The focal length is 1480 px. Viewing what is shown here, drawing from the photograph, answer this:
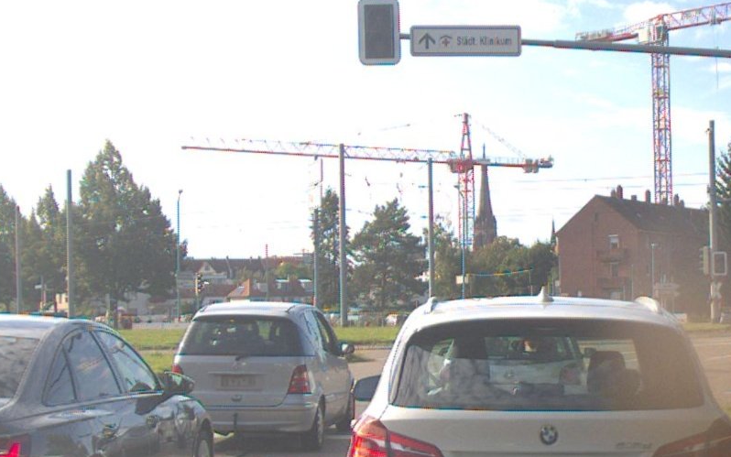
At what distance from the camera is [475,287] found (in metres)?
5.73

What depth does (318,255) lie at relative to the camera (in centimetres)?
3883

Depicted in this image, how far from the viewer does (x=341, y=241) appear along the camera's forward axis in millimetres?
71067

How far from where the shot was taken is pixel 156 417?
8993mm

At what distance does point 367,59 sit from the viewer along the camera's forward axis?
76.9 feet

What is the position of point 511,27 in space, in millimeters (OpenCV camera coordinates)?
(2331, -3052, 23598)

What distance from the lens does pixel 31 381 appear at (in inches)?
278

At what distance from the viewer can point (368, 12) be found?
76.8ft

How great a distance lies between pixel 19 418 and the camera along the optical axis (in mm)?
7052

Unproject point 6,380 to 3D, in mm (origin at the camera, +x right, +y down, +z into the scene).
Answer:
(-1621, 664, 6908)

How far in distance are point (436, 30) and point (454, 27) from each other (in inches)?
14.3

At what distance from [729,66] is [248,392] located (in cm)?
1131

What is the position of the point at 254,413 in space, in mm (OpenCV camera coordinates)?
(-1150, 1842, 15563)

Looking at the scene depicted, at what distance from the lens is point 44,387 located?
7.15m
